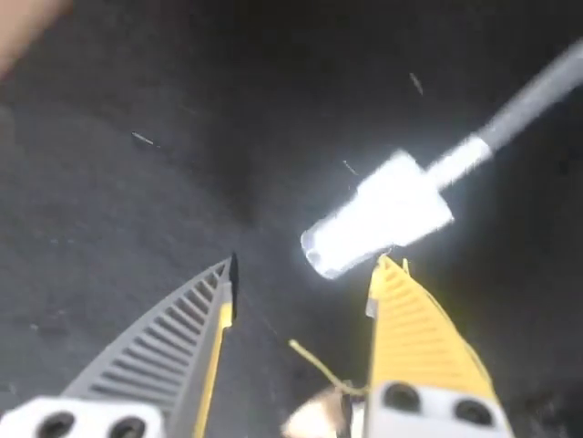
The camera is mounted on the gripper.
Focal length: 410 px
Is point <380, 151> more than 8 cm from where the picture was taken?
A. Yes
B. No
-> A.
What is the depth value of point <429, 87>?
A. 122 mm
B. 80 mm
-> A.
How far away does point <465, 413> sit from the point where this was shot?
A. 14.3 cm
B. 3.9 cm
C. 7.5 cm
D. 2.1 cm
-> C.
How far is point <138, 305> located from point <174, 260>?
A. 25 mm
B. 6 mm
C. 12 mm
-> A.
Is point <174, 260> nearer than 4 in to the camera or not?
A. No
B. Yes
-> A.
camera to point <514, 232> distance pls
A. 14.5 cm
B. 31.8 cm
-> A.
